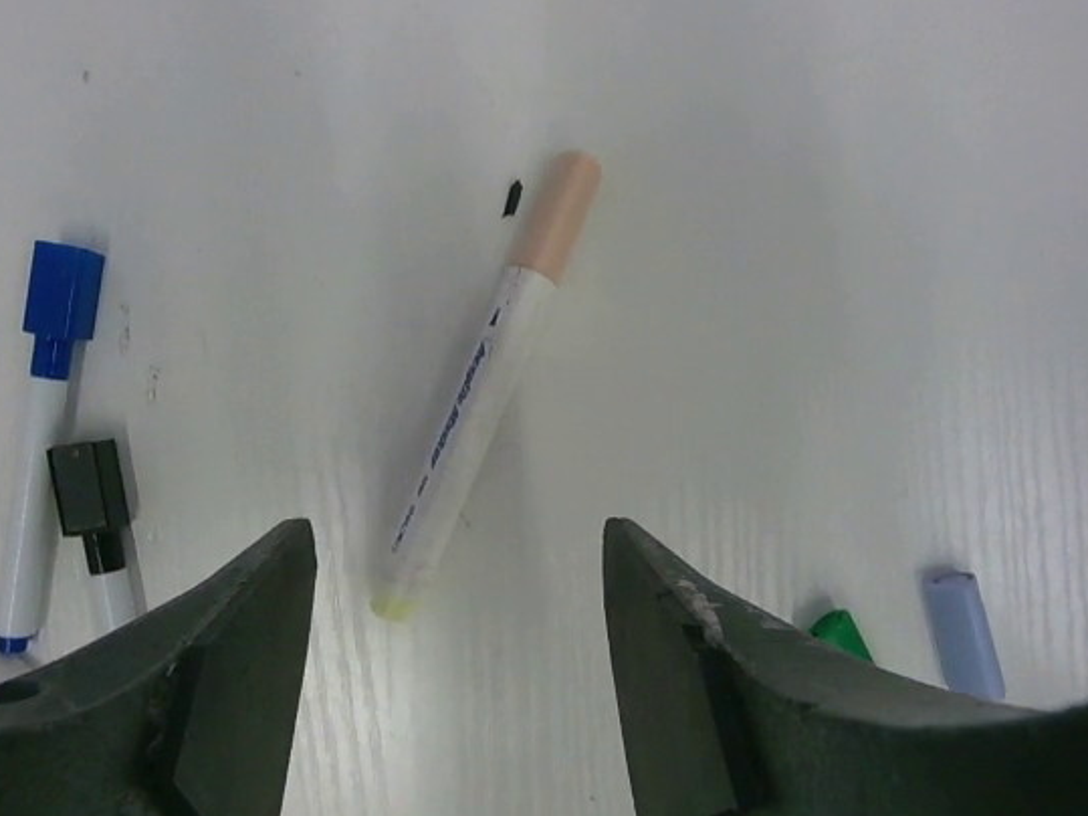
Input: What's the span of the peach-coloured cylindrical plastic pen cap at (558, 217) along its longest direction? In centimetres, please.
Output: 3.1 cm or so.
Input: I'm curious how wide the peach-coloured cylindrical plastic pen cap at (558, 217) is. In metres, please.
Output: Best guess: 0.013 m.
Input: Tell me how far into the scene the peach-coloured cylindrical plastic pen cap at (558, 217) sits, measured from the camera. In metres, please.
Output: The depth is 0.194 m.
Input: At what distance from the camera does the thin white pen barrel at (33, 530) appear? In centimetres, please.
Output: I'd estimate 19.7 cm.
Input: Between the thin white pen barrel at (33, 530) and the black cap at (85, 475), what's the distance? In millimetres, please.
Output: Looks like 23 mm.
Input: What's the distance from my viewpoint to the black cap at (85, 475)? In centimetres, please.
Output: Its depth is about 19.1 cm.
